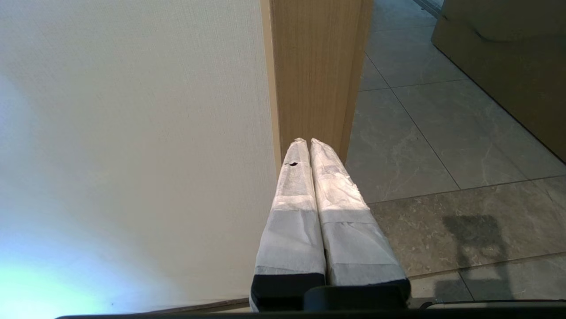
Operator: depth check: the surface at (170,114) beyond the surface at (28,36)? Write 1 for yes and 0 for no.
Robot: 1
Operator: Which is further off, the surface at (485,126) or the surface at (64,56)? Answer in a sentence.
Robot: Of the surface at (485,126) and the surface at (64,56), the more distant from the viewpoint is the surface at (485,126).
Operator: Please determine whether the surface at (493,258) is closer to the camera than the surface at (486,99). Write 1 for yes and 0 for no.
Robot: 1
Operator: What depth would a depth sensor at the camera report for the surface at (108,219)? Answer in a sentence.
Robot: From the lens, the surface at (108,219) is about 39.5 centimeters away.
